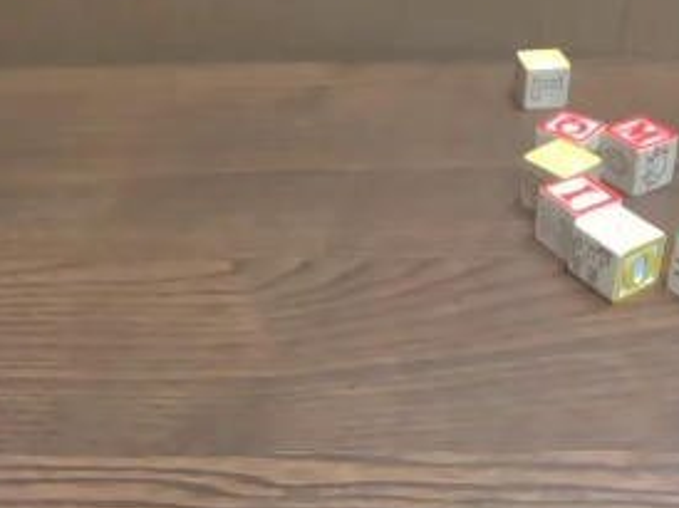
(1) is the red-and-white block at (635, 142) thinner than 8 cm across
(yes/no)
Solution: yes
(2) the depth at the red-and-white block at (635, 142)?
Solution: 43.4 cm
